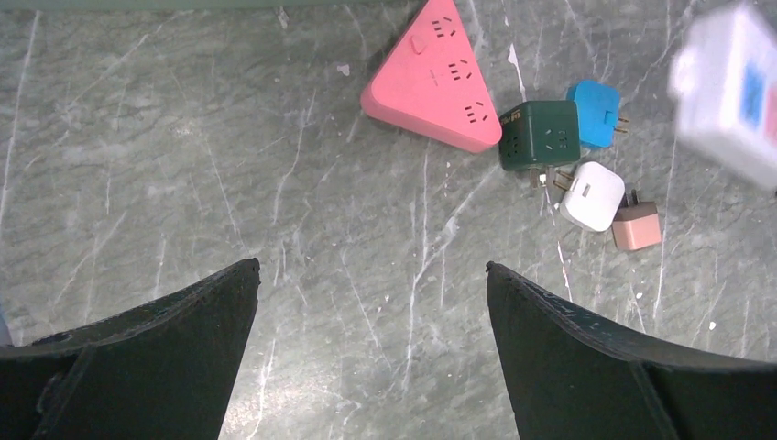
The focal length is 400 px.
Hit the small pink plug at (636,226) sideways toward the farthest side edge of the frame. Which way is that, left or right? Left
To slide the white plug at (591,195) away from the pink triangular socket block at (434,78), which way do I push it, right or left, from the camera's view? Right
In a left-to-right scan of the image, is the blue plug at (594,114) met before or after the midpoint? After
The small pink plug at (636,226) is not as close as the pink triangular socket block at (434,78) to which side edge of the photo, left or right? Left
